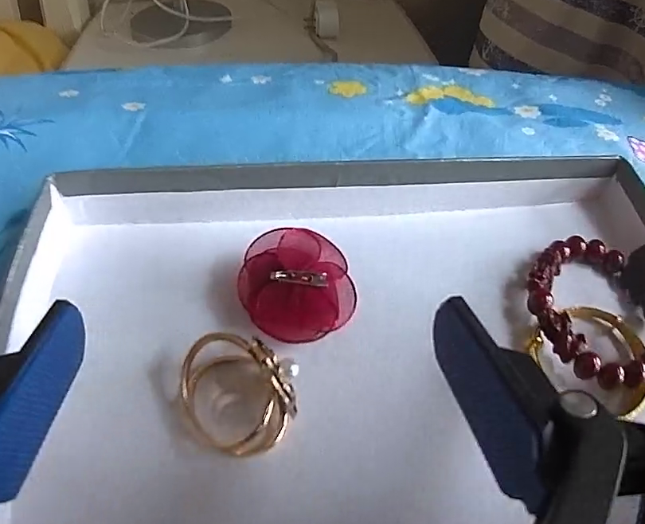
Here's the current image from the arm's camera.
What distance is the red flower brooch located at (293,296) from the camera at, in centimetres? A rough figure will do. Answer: 17 centimetres
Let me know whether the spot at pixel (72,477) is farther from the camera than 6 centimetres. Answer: yes
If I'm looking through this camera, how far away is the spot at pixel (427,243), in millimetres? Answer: 221 millimetres
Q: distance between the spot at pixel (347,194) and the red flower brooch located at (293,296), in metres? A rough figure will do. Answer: 0.06 metres
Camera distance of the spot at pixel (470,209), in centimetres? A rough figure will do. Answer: 23 centimetres
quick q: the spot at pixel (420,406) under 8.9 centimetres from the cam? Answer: no
